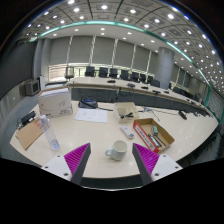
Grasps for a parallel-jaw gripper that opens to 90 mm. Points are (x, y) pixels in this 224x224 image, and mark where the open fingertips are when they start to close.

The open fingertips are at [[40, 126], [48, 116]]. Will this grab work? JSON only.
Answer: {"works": true}

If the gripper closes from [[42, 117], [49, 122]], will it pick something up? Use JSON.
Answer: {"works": true}

